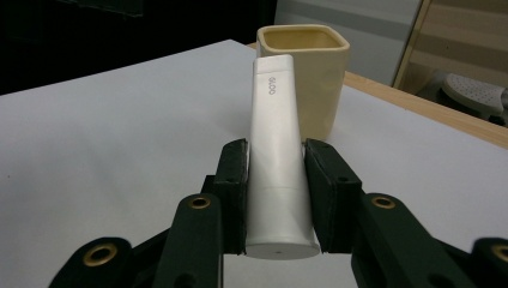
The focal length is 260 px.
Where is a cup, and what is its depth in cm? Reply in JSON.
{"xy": [312, 77], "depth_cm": 24.0}
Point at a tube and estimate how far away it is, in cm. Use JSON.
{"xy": [278, 162], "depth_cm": 8.1}
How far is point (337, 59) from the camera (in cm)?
23.3
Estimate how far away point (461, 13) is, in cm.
106.0
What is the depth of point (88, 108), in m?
0.36
